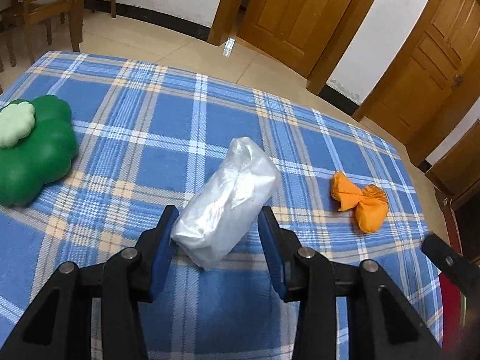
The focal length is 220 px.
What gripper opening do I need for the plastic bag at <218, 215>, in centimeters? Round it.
roughly 3 cm
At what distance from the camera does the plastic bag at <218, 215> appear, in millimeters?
roughly 97 mm
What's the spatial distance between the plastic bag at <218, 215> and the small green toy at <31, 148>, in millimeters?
roughly 124 mm
